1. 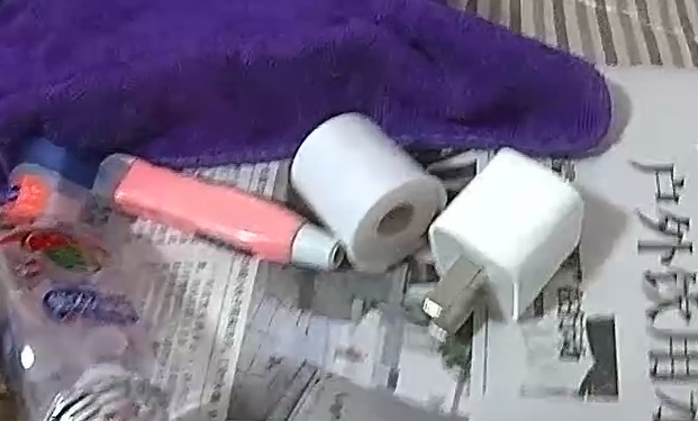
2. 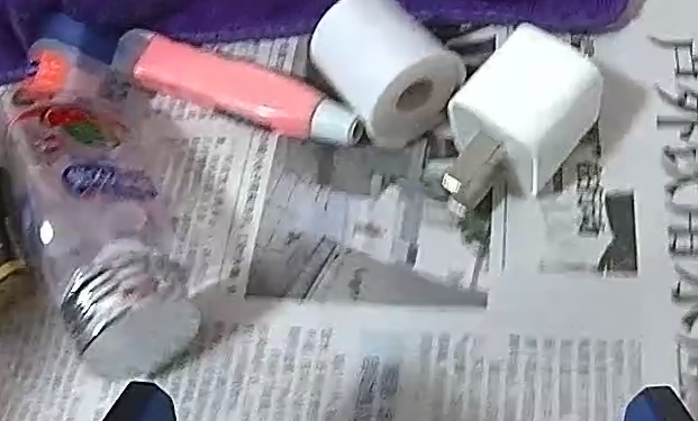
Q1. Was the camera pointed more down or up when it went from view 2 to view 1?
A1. Up

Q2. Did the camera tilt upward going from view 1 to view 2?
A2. No

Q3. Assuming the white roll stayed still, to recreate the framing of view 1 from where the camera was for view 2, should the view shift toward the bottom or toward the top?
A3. Toward the top

